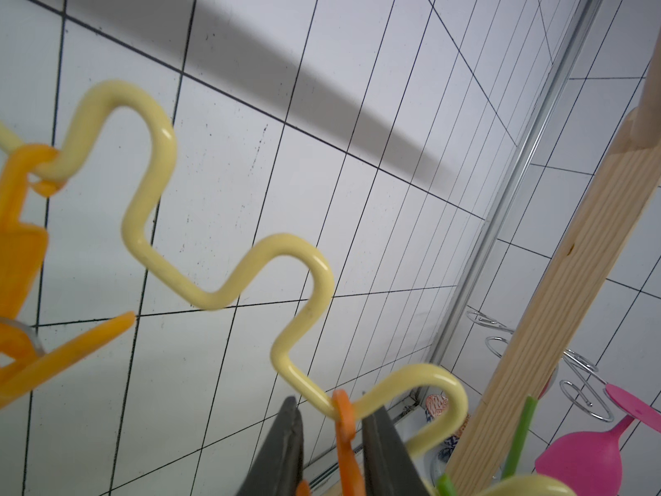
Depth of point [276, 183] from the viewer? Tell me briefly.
Around 23.5 centimetres.
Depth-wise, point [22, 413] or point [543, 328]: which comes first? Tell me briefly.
Point [22, 413], it seems.
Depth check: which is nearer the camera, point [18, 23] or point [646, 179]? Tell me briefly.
That would be point [18, 23].
